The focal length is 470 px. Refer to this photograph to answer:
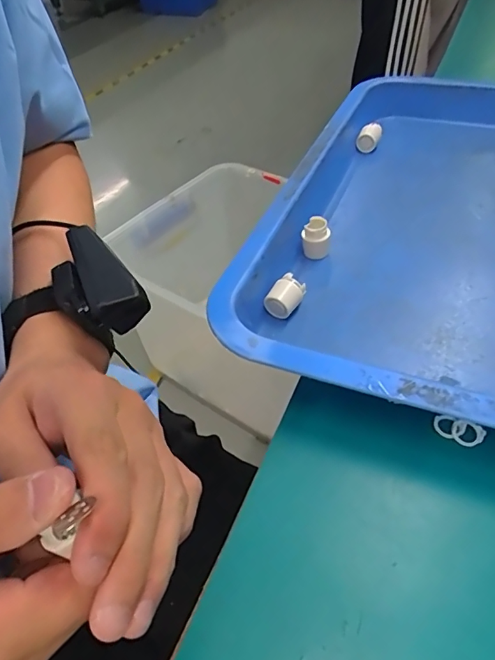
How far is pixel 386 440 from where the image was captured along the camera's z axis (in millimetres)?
266

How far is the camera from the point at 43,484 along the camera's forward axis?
6.12 inches

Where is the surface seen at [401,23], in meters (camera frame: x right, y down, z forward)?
(0.373, -0.740, 1.144)

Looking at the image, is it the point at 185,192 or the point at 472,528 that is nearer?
the point at 472,528

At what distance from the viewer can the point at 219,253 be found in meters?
1.222

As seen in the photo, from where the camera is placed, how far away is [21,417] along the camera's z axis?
0.687 ft

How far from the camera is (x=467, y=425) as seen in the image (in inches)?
9.95

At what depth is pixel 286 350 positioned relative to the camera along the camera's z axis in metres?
0.255

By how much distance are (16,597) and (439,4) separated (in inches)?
55.48

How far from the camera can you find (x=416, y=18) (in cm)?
112.1

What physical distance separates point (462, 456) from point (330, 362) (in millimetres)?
87

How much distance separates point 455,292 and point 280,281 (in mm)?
121

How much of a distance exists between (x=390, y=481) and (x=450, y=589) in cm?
7.6

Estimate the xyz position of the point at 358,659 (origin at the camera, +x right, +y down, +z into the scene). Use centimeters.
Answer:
(7.0, 20.7, 29.7)

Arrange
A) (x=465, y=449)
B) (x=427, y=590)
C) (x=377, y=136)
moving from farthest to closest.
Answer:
(x=377, y=136) → (x=427, y=590) → (x=465, y=449)

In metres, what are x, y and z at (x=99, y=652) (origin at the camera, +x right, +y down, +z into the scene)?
(-0.099, 0.216, 0.316)

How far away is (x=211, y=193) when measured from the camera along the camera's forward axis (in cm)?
124.1

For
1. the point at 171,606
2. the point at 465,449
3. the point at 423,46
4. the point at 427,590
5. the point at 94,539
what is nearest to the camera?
the point at 94,539

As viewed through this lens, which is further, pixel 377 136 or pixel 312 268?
pixel 377 136

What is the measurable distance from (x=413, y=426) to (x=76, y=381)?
177mm

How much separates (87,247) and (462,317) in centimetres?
23.9

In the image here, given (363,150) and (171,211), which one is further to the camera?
(171,211)

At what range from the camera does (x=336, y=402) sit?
0.271m
